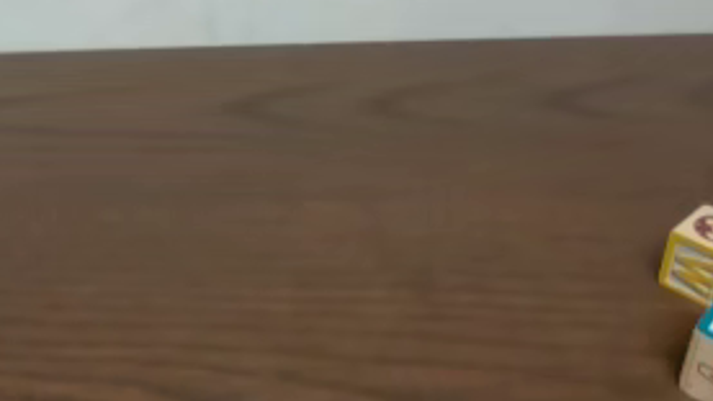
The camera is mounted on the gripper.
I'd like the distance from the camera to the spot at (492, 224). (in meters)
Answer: 0.418 meters
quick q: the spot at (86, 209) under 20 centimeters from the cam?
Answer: No
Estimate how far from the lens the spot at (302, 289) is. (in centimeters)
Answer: 37.8 centimeters
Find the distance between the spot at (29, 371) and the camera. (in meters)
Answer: 0.333 meters
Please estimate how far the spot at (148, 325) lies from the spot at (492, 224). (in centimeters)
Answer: 17.3 centimeters
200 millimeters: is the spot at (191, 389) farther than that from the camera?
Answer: Yes
